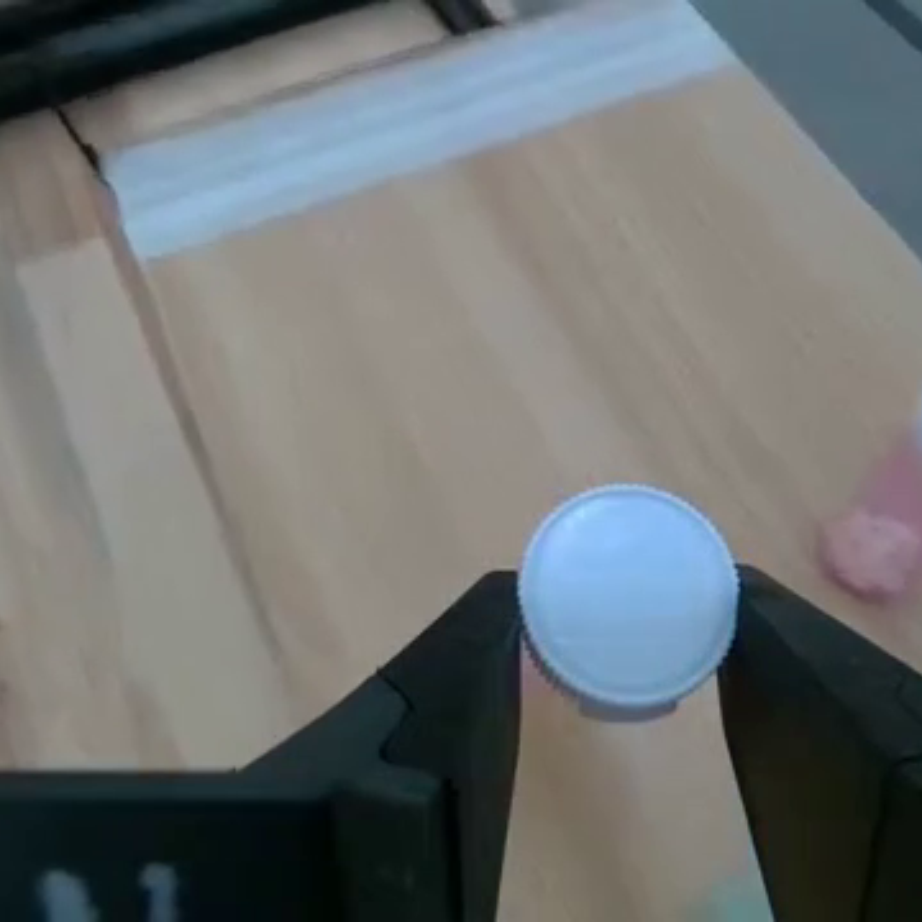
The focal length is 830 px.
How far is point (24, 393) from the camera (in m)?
0.375
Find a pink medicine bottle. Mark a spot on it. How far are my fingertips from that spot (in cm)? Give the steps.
Where the fingertips would meet: pixel (615, 606), depth: about 10.9 cm
Pink medicine bottle: pixel (628, 595), depth: about 9.5 cm
Ahead = object depth - fingertip depth = 9.5 - 10.9 = -1.4 cm
Right of the fingertips: about 0.0 cm
Down from the fingertips: about -0.4 cm
Distance = sqrt(ahead^2 + right^2 + down^2) = sqrt((-1.4)^2 + 0.0^2 + (-0.4)^2) = 1.5 cm
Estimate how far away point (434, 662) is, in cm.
7.7
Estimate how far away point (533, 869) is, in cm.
16.0
